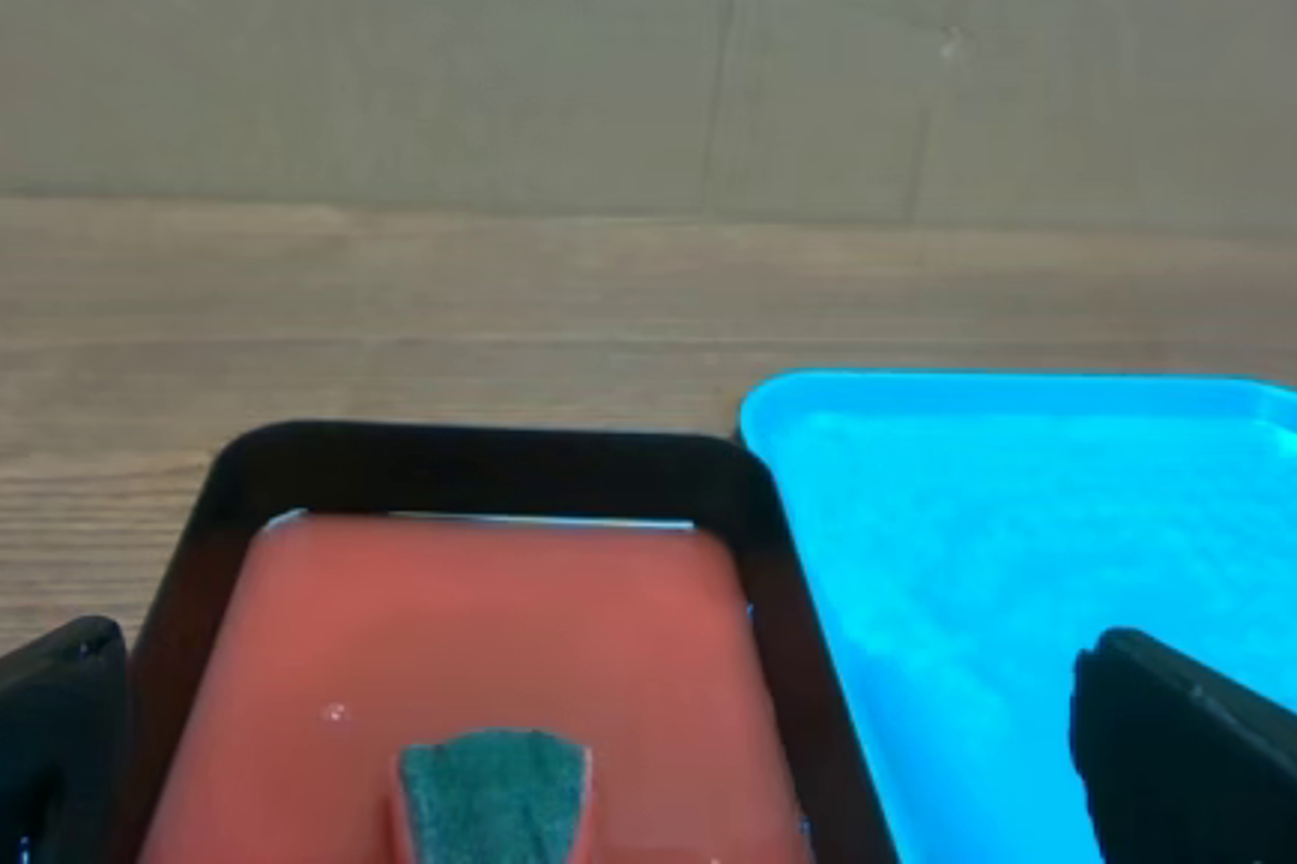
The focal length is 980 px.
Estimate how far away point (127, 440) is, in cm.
37.8
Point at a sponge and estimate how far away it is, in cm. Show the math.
Pixel: (494, 787)
Edges: (392, 796), (593, 796)
Apparent span = 593 − 392 = 201 px
Physical span ≈ 4.8 cm
Distance = focal length × physical span ÷ apparent span = 980 × 4.8 ÷ 201 = 23.4 cm
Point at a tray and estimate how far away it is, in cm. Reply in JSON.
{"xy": [1032, 509], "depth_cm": 38.7}
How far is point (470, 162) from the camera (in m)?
0.591
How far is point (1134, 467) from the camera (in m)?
0.418
